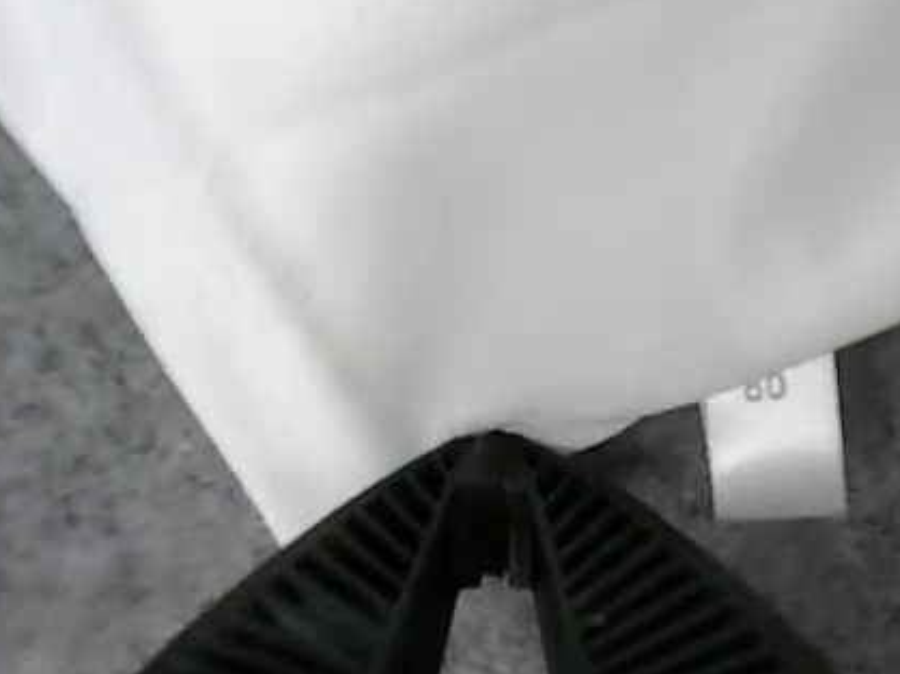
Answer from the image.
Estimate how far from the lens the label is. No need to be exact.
Roughly 12 centimeters.

